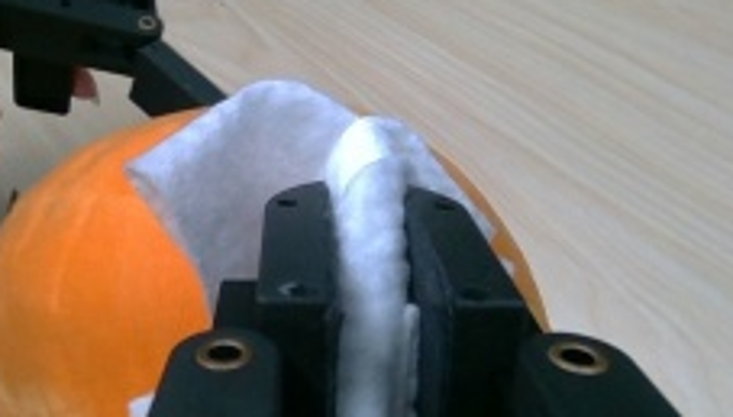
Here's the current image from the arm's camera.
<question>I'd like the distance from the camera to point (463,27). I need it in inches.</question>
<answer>14.2 inches.</answer>
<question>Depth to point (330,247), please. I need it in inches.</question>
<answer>3.5 inches.</answer>
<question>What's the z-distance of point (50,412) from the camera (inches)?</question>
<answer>4.1 inches.</answer>
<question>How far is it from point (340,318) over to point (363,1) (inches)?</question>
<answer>12.7 inches.</answer>
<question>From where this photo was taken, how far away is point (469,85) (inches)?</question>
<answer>12.9 inches.</answer>
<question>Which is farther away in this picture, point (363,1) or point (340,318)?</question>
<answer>Point (363,1).</answer>
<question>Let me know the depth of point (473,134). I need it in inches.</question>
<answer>12.0 inches.</answer>
